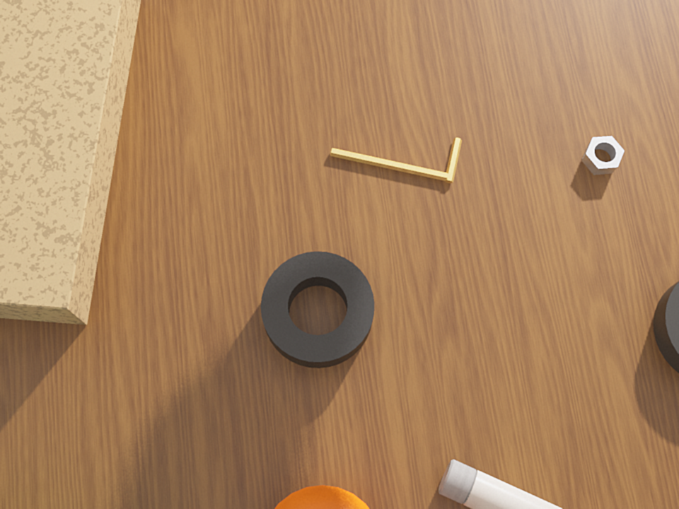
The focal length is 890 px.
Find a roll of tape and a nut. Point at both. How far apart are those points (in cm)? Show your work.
Roll of tape: at (303, 278), depth: about 48.1 cm
Nut: at (608, 148), depth: about 52.1 cm
Gap in the image plane: about 19.2 cm
Depth gap = 52.1 - 48.1 = 4.0 cm
Total distance = sqrt(gap in the image plane^2 + depth gap^2) = sqrt(19.2^2 + 4.0^2) = 19.6 cm
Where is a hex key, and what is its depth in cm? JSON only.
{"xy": [405, 167], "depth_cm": 51.6}
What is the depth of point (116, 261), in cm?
50.3
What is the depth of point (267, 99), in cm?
53.3
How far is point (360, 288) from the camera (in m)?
0.48
